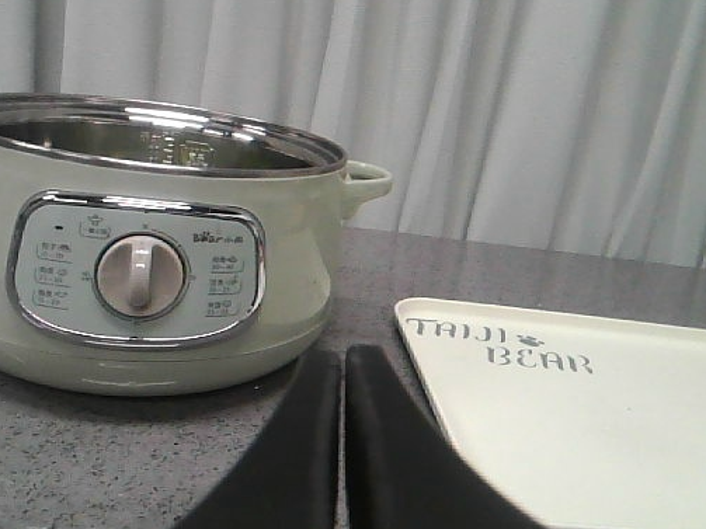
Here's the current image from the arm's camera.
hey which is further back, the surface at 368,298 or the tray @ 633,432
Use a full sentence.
Measured from the camera, the farther of the surface at 368,298 and the tray @ 633,432 is the surface at 368,298.

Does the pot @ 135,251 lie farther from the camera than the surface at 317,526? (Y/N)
Y

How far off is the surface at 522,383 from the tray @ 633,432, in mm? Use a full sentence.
Measured point to point, the tray @ 633,432 and the surface at 522,383 are 72 mm apart.

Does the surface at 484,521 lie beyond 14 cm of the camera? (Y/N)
N

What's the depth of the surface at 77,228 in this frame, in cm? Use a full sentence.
Looking through the camera, the surface at 77,228 is about 31.6 cm away.

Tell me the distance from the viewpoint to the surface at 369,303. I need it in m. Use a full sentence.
The surface at 369,303 sits 0.578 m from the camera.

